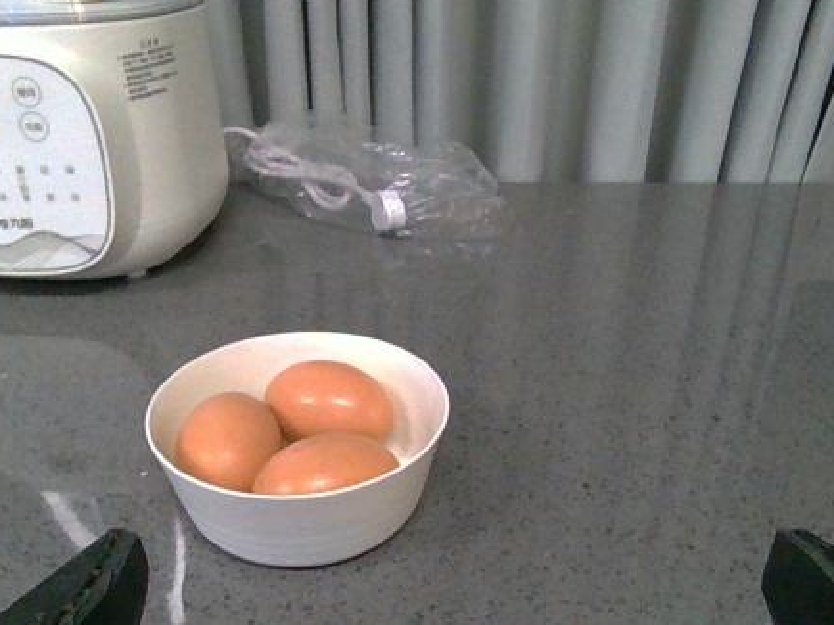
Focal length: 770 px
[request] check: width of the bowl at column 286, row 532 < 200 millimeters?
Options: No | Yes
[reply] Yes
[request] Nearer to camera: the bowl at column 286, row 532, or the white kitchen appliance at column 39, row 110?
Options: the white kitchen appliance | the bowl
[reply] the bowl
